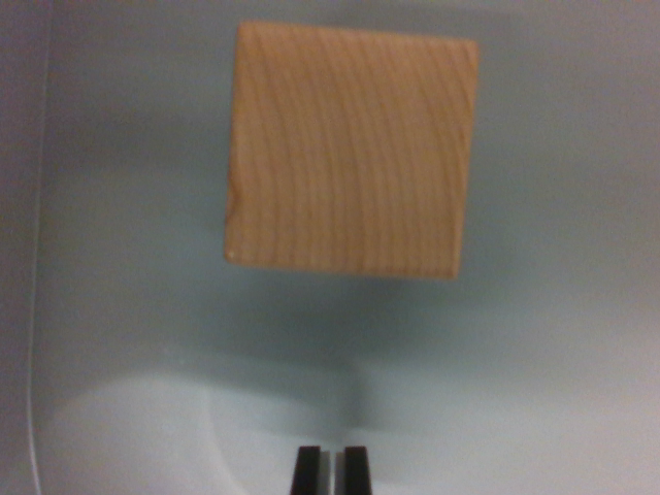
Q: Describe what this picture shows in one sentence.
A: A square-faced wooden block with visible grain sits on a plain grey surface, with the dark tips of a gripper at the bottom edge.
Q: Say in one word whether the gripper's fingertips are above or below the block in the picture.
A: Below
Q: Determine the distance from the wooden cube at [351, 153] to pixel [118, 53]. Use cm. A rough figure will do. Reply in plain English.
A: Somewhere around 7 cm.
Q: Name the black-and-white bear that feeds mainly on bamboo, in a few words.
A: The giant panda
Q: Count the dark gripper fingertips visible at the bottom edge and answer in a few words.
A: Two fingertips
